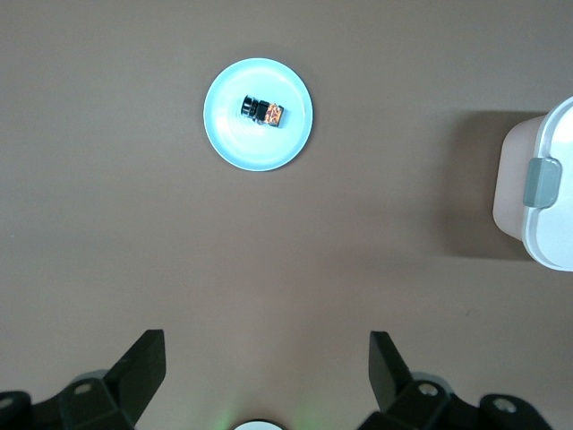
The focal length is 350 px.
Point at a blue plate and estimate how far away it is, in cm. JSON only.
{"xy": [258, 148], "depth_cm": 60.7}
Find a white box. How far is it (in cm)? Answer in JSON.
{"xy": [548, 225], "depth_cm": 45.9}
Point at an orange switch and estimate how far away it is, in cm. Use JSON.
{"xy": [262, 112], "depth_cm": 57.1}
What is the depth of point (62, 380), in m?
0.71
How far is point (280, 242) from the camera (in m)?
0.64
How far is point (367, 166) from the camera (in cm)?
60.9
